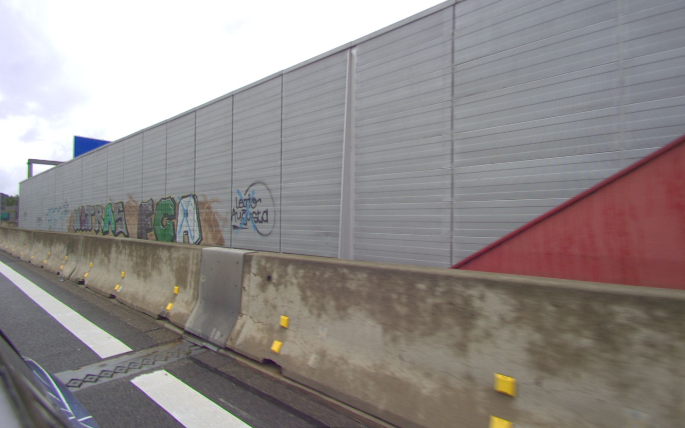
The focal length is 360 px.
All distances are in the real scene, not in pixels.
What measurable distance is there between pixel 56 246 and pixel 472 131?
35.2ft

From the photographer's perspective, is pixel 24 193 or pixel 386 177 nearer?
pixel 386 177

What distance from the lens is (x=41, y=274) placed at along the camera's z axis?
9525 mm

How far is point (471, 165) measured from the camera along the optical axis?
511cm

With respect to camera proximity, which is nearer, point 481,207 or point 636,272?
point 636,272

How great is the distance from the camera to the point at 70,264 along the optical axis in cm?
844

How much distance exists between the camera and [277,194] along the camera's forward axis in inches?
316

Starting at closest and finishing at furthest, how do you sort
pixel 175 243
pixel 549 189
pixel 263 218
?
pixel 549 189 → pixel 263 218 → pixel 175 243

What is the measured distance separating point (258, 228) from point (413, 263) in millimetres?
4150

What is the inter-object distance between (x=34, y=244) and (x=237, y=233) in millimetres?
7948

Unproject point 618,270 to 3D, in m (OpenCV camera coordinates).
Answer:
(2.02, 0.40, 2.55)

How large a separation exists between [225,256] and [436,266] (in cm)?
608

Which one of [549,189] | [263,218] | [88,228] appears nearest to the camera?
[549,189]

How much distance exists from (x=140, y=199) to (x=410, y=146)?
11.3 metres

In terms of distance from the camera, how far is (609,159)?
406 centimetres

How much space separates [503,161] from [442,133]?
105 centimetres

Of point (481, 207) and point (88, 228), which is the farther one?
point (88, 228)

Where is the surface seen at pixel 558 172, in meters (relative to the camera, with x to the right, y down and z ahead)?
(2.73, -0.48, 4.39)

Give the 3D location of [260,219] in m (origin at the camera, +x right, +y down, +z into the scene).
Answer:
(-1.79, 0.15, 8.29)

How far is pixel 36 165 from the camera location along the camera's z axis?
36586mm

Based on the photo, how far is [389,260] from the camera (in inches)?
235

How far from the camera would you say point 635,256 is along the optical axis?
2.47 m

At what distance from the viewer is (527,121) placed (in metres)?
4.64
